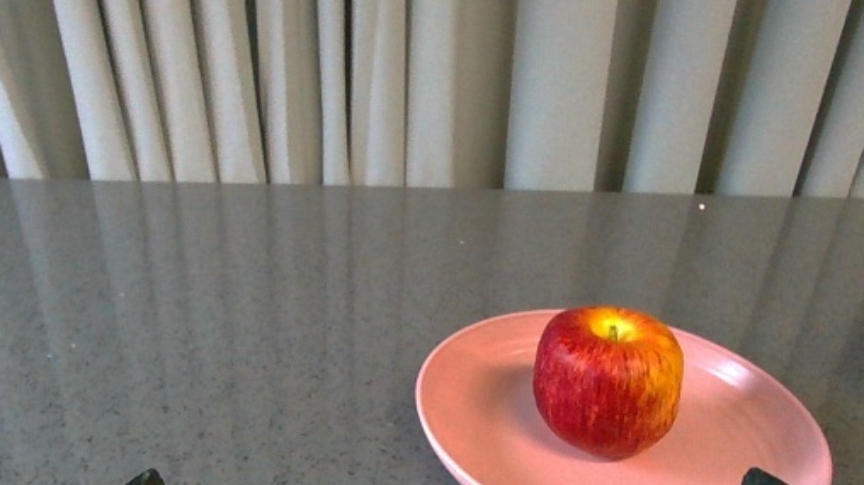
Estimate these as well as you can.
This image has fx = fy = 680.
Operator: Which way must the camera pan, left or right, for the apple to arrive at the middle of the frame?
Robot: right
Operator: With the least rotation, the arm should get the apple off the edge of the image. Should the camera yaw right or left?
Robot: left
